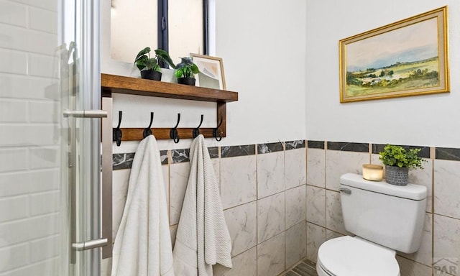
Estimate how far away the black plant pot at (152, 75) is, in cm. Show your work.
Endpoints: (140, 73), (161, 76)
True span ≈ 9.0 cm
Span in the image = sqrt((161 - 140)^2 + (76 - 73)^2) = 21 px
Focal length ≈ 230 px
Depth = focal length * true span / span in the image = 230 * 9.0 / 21 = 98.6 cm
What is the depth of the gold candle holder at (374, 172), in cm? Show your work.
Endpoints: (362, 172), (383, 172)
True span ≈ 12.6 cm
Span in the image = 383 - 362 = 21 px
Depth = focal length * true span / span in the image = 230 * 12.6 / 21 = 138.0 cm
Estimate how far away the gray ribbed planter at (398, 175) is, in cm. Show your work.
Endpoints: (385, 175), (408, 175)
True span ≈ 12.7 cm
Span in the image = 408 - 385 = 23 px
Depth = focal length * true span / span in the image = 230 * 12.7 / 23 = 127.0 cm
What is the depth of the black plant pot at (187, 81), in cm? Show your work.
Endpoints: (177, 79), (195, 82)
True span ≈ 8.4 cm
Span in the image = sqrt((195 - 177)^2 + (82 - 79)^2) = 18 px
Depth = focal length * true span / span in the image = 230 * 8.4 / 18 = 107.3 cm
